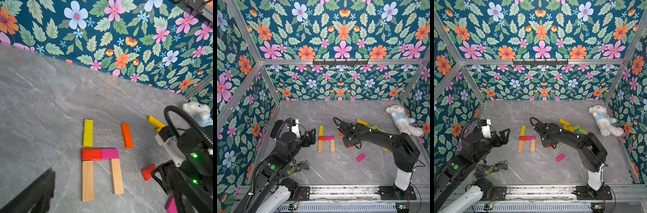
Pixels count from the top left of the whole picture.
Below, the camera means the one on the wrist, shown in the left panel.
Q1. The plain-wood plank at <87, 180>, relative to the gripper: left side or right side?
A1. left

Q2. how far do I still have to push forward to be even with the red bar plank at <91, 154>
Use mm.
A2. 199 millimeters

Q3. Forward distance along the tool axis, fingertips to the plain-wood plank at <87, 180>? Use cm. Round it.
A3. 14 centimeters

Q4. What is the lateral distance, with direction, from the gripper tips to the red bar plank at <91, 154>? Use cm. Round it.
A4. 7 centimeters to the left

